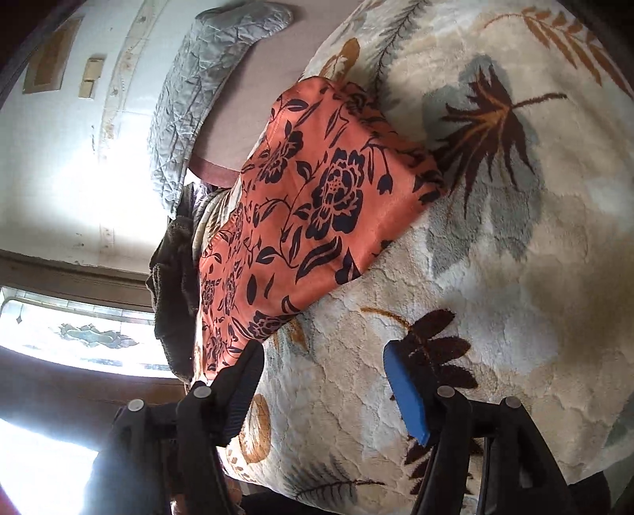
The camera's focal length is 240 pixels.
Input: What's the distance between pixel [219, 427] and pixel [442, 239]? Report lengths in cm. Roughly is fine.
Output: 14cm
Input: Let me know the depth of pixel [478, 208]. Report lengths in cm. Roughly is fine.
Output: 11cm
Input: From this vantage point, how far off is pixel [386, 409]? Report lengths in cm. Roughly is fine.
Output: 13cm
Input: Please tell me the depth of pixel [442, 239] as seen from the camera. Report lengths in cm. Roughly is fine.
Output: 13cm
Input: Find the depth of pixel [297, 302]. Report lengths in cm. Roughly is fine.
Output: 20cm
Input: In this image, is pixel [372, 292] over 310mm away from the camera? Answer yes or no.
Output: No
